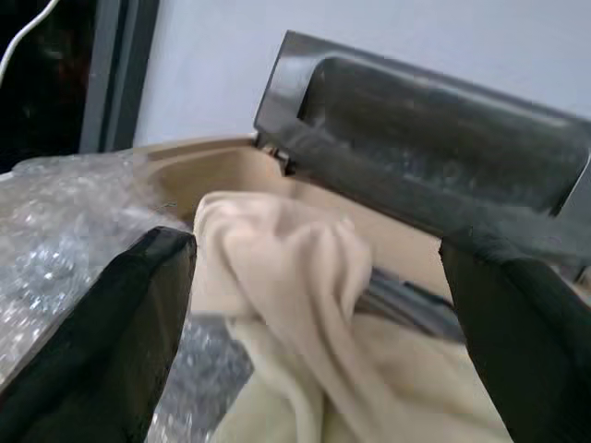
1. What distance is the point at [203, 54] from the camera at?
26.9 inches
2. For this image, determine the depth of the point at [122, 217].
7.9 inches
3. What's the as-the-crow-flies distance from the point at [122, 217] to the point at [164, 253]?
5.5 inches
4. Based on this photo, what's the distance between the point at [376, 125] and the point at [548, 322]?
17.0 inches
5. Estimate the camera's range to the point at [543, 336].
2.4 inches
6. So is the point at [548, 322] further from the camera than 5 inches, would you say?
No
